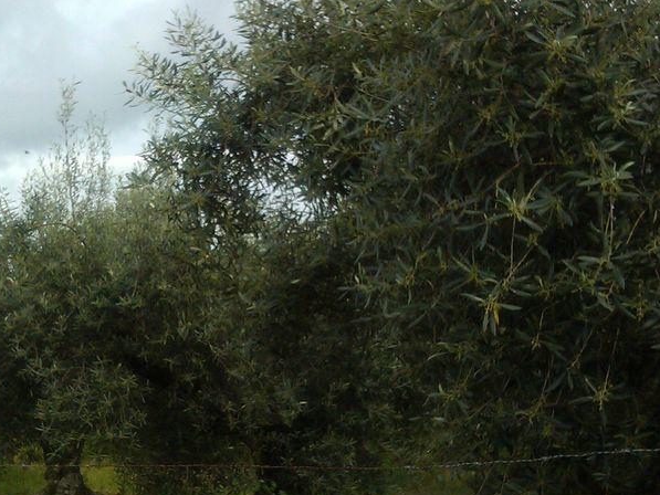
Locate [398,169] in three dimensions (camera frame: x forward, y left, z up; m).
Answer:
(5.03, -0.30, 0.35)

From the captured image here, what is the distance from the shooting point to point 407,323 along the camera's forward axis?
5.22 m

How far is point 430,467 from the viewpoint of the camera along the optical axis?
5.53m

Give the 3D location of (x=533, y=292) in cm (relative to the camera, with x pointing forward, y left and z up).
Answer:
(448, -80, -18)

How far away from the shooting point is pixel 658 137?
4.60 meters

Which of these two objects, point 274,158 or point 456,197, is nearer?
point 456,197

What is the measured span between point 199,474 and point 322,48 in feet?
19.3

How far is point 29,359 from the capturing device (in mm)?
11424

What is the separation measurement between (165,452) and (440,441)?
5.92m

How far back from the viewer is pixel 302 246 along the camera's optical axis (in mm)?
7384

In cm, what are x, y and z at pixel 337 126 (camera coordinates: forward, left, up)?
(568, -3, 62)

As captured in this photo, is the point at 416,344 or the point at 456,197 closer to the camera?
the point at 456,197

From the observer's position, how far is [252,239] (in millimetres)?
8351

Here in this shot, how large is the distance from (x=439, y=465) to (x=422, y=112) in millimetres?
1918

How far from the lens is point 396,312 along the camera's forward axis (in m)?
4.88

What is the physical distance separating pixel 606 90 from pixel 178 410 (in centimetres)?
797

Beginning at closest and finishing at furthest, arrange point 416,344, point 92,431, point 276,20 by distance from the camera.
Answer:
point 416,344
point 276,20
point 92,431

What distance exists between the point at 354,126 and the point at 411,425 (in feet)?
15.7

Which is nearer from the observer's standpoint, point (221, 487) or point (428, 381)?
point (428, 381)

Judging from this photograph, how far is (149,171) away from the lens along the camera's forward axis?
31.3 ft

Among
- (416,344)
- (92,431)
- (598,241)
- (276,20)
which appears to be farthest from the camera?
(92,431)

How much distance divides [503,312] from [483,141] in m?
0.74

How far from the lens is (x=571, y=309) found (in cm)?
472
